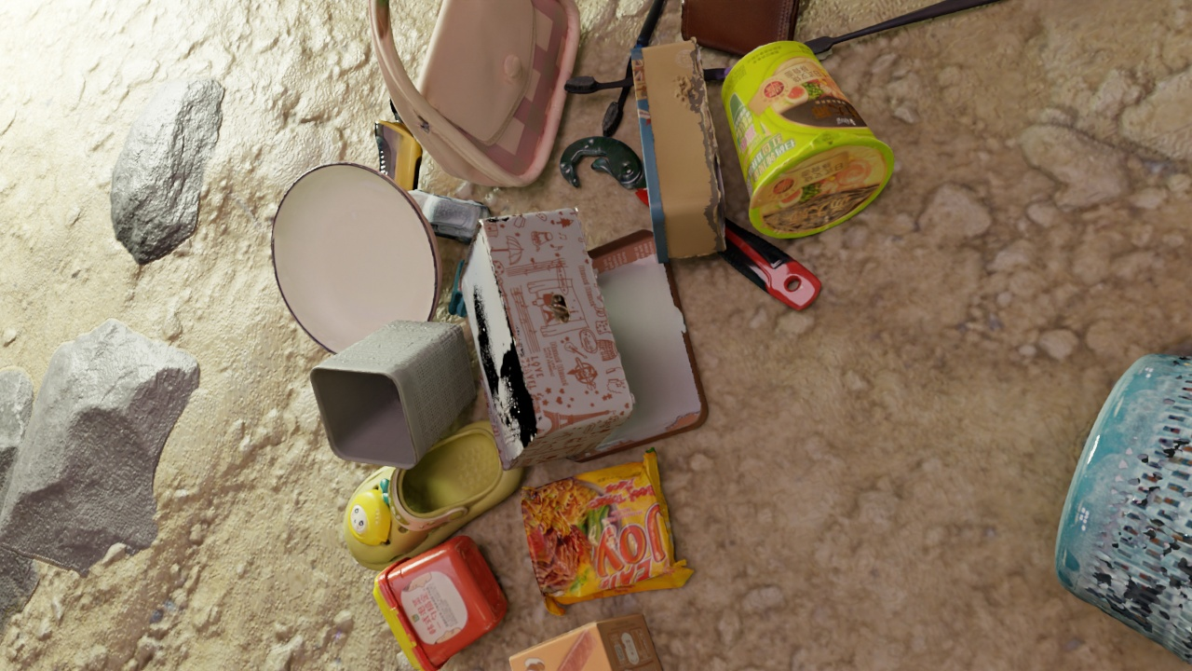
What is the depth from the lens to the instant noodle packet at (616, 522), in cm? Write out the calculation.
Edge pixels: (529, 555), (669, 513)
True span across the line of sight: about 11.7 cm
Apparent span = sqrt((669 - 529)^2 + (555 - 513)^2) = 146 px
Focal length: about 850 px
Distance from the camera = focal length * true span / apparent span = 850 * 11.7 / 146 = 68.1 cm
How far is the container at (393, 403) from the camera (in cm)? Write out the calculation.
Edge pixels: (313, 388), (477, 388)
True span across the line of sight: about 14.3 cm
Apparent span = 477 - 313 = 164 px
Distance from the camera = focal length * true span / apparent span = 850 * 14.3 / 164 = 74.1 cm
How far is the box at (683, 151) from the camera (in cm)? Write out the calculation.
Edge pixels: (665, 44), (695, 256)
True span across the line of sight: about 17.3 cm
Apparent span = sqrt((695 - 665)^2 + (256 - 44)^2) = 214 px
Distance from the camera = focal length * true span / apparent span = 850 * 17.3 / 214 = 68.7 cm
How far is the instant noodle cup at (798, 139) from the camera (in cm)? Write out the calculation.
Edge pixels: (730, 69), (850, 218)
True span across the line of sight: about 14.9 cm
Apparent span = sqrt((850 - 730)^2 + (218 - 69)^2) = 191 px
Distance from the camera = focal length * true span / apparent span = 850 * 14.9 / 191 = 66.3 cm
